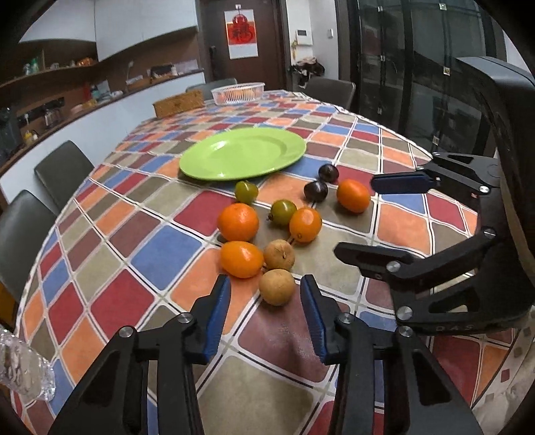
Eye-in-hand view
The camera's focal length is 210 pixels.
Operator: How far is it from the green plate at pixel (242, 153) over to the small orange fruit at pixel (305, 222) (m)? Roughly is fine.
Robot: 0.22 metres.
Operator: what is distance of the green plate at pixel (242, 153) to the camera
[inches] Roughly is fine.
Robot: 14 inches.
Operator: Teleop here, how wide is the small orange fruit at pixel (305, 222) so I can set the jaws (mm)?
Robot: 29 millimetres.
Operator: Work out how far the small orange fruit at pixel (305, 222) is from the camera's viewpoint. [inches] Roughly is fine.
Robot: 7 inches.
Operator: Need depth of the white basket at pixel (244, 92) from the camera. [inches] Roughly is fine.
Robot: 30 inches.
